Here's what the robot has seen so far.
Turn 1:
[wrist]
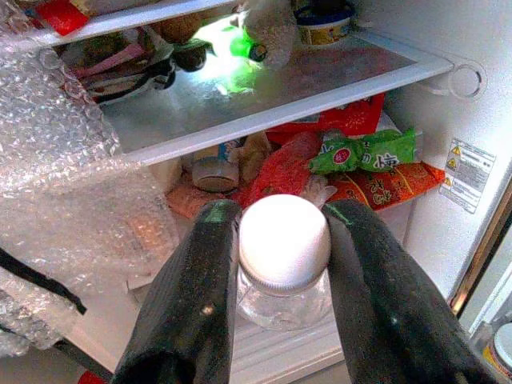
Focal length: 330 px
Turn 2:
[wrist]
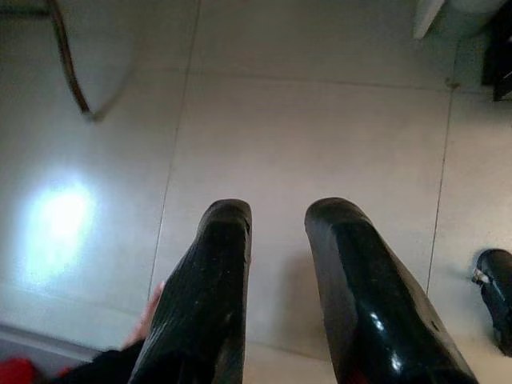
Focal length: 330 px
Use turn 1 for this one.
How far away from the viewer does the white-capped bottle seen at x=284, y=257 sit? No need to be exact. ~9cm
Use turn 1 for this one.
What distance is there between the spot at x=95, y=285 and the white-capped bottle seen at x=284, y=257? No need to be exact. ~35cm
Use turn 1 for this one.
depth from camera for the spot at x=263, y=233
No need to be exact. ~9cm
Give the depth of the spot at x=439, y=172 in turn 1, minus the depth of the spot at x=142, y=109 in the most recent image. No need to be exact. -22cm
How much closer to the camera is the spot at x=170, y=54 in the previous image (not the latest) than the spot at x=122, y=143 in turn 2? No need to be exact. 22cm
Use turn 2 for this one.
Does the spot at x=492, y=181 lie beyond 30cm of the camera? Yes
